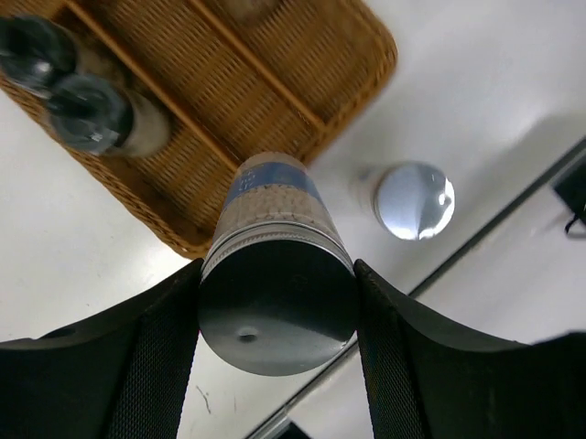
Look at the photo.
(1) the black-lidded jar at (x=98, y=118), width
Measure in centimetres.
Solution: 5.7 cm
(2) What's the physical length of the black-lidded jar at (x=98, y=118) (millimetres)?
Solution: 114 mm
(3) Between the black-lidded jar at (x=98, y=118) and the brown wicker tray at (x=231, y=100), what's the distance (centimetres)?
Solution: 14.6 cm
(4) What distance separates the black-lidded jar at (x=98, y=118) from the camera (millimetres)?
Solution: 284 mm
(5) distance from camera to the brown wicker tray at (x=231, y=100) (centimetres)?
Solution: 38.9 cm
